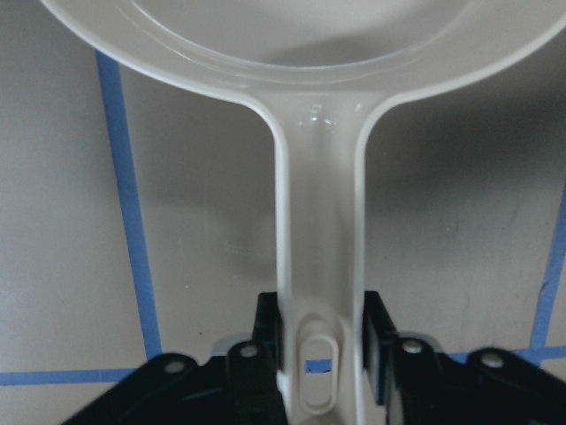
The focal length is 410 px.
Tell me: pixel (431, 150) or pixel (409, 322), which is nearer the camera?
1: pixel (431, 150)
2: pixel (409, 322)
1: pixel (431, 150)
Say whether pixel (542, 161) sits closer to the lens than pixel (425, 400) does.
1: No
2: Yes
1: No
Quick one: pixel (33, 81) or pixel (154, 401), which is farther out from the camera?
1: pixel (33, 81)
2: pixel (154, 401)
1: pixel (33, 81)
